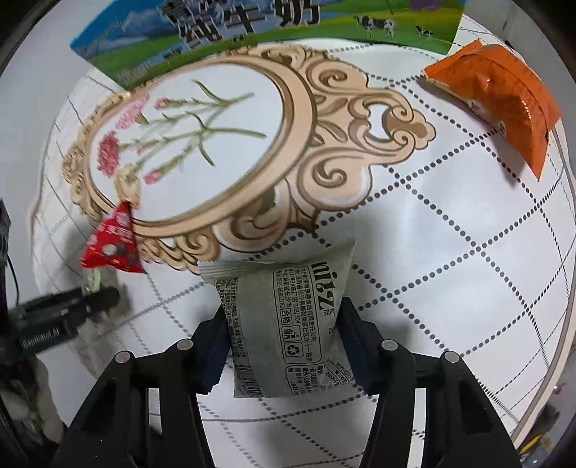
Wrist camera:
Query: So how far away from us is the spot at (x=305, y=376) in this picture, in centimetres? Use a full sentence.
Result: The camera depth at the spot at (x=305, y=376) is 9 cm.
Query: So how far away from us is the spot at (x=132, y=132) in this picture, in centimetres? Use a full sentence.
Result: The camera depth at the spot at (x=132, y=132) is 15 cm.
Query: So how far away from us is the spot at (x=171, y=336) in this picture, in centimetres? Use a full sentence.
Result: The camera depth at the spot at (x=171, y=336) is 15 cm.
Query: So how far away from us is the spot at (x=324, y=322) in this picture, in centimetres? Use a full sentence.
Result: The camera depth at the spot at (x=324, y=322) is 9 cm.
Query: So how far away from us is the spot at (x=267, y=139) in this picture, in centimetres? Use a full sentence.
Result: The camera depth at the spot at (x=267, y=139) is 12 cm.
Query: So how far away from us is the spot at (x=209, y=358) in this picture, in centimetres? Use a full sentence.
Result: The camera depth at the spot at (x=209, y=358) is 7 cm.
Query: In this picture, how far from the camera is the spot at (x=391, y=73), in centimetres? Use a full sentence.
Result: The camera is separated from the spot at (x=391, y=73) by 10 cm.
